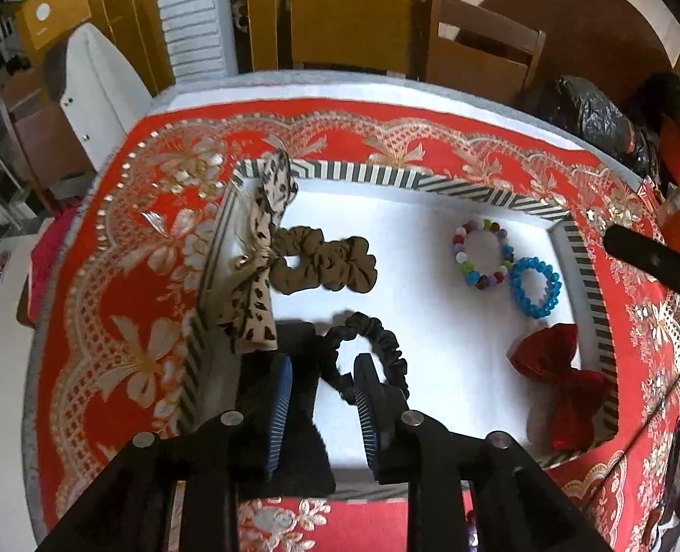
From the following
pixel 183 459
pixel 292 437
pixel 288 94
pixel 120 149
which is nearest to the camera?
pixel 183 459

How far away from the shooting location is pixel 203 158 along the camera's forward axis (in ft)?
0.88

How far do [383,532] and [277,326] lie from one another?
0.16m

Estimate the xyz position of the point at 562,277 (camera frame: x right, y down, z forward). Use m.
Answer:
(0.230, -0.001, 0.240)

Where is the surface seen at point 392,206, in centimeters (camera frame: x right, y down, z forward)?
(4.6, -6.1, 25.0)

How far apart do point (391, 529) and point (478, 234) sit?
0.815 feet

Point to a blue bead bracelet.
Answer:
[534, 287]

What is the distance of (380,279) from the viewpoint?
8.51 inches

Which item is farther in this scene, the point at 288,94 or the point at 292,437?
the point at 288,94

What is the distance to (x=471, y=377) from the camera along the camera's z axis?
0.19 metres

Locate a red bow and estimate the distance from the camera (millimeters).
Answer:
[558,373], 177 millimeters

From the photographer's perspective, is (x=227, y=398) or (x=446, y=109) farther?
(x=446, y=109)

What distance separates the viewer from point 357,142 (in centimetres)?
29.5

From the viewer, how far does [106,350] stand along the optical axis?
0.554 feet

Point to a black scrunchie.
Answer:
[372,349]

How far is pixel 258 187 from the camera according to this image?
8.79 inches

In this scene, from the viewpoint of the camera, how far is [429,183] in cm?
23.4

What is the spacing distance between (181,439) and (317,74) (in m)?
0.47

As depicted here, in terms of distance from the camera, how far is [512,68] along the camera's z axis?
0.59m

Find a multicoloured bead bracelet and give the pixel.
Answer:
(482, 253)

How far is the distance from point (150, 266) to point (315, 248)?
0.14 m

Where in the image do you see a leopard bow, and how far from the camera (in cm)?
(261, 253), 19.3 cm

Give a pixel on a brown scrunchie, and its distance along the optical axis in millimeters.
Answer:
(324,267), 200 millimeters
